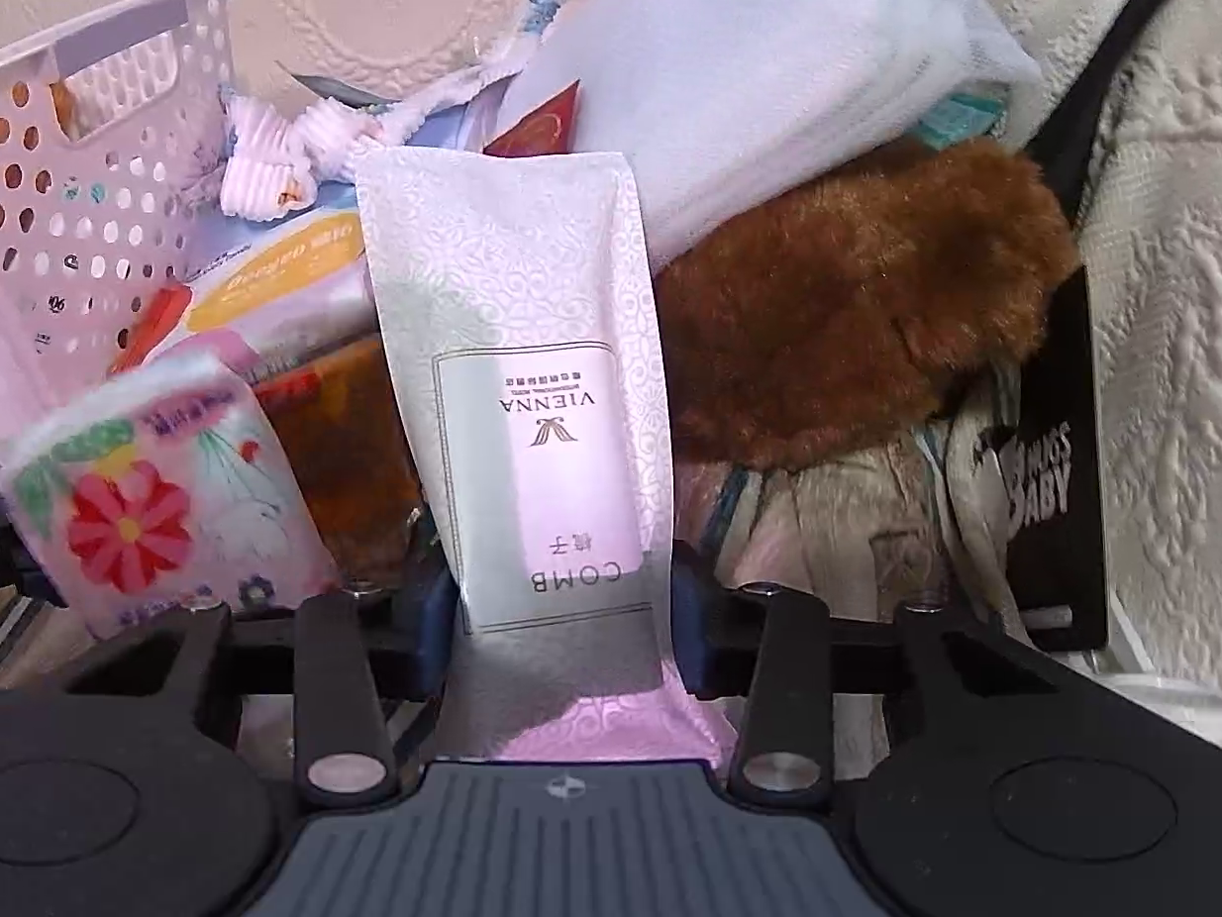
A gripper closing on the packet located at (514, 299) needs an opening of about 4.8 centimeters.
